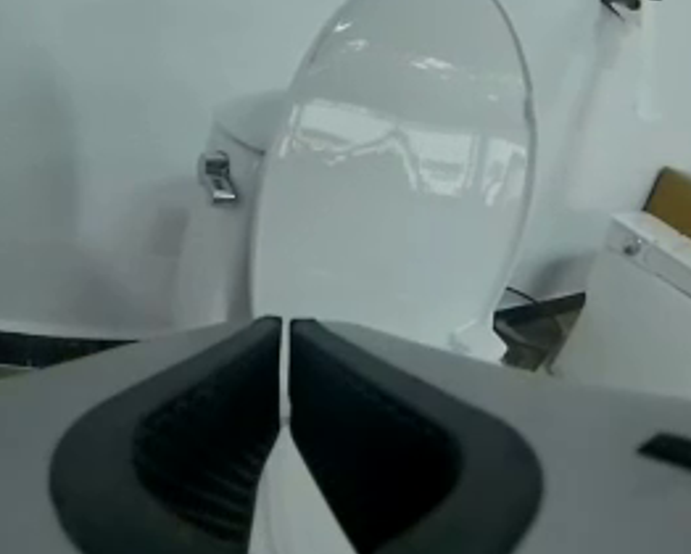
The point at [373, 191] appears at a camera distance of 37.9 cm.
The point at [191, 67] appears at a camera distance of 47.6 cm.
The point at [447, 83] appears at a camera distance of 37.3 cm.
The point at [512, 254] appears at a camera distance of 51.8 cm.
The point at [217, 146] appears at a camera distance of 37.2 cm.
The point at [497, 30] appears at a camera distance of 37.9 cm.
